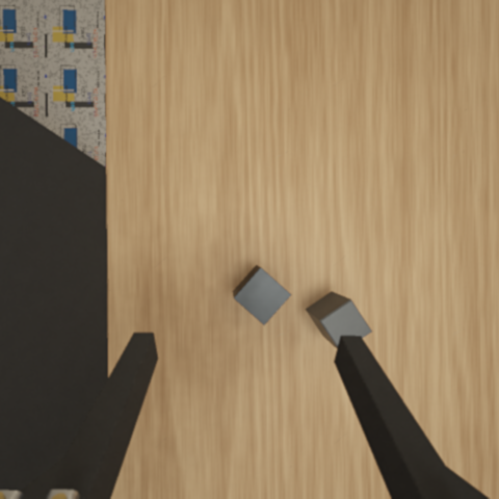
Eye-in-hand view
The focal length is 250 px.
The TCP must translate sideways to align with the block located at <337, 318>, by 76 millimeters right.
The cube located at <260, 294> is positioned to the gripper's right.
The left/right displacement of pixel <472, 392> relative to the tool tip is 225 millimeters right.
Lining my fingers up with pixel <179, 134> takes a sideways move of 59 millimeters left.
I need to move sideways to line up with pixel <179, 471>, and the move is 57 millimeters left.
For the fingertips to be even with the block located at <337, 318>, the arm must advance 72 millimeters.
